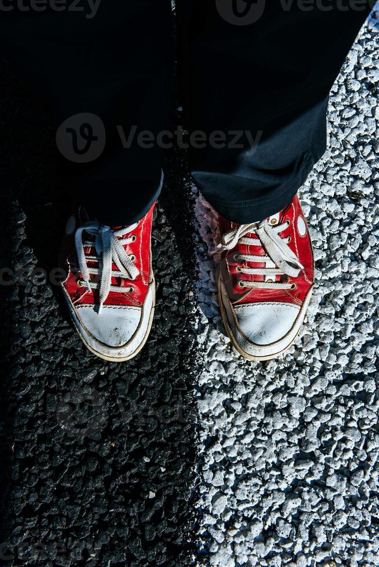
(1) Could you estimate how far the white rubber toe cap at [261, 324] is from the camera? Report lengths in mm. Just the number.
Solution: 772
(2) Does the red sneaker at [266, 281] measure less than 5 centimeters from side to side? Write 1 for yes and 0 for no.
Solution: 0
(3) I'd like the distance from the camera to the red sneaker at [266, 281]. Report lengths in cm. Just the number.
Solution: 78.2
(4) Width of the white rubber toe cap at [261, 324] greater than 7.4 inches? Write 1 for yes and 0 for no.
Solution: 0
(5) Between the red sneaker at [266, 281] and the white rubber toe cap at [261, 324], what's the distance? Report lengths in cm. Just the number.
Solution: 4.9
